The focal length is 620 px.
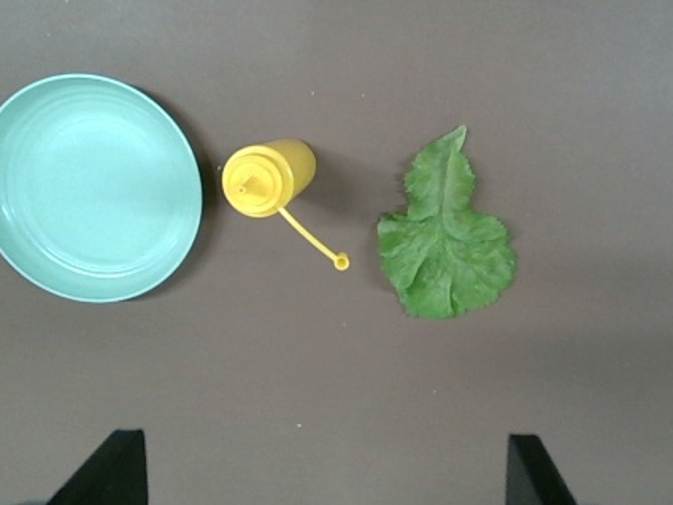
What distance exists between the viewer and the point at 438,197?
20.78 inches

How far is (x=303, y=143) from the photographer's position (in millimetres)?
536

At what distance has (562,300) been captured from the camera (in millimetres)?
550

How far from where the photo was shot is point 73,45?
1.756 ft

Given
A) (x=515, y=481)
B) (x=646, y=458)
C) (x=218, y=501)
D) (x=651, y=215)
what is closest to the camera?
(x=515, y=481)

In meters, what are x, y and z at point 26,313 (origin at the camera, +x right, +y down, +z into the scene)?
(-0.293, 0.057, 0.599)

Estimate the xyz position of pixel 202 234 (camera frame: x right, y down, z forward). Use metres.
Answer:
(-0.121, -0.017, 0.565)

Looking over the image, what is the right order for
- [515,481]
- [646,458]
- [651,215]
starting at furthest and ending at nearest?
[646,458], [651,215], [515,481]

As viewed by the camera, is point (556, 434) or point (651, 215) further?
point (556, 434)

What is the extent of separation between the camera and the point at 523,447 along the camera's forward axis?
0.138m

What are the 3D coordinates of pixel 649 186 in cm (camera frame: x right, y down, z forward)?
(27.4, -5.8, 51.8)

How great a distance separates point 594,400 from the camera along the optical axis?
570 mm

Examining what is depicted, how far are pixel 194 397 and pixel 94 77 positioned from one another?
1.004ft

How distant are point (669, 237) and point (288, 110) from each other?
35.5 centimetres

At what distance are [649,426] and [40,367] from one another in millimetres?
586

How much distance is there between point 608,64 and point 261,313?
0.377 metres

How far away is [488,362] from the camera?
570 millimetres

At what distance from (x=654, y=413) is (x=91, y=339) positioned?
0.538m

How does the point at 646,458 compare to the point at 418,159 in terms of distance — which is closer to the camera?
the point at 418,159

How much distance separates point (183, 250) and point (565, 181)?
340 mm

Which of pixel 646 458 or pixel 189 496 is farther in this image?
pixel 189 496

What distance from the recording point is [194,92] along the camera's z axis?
1.757 feet

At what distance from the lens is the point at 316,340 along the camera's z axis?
1.904 feet
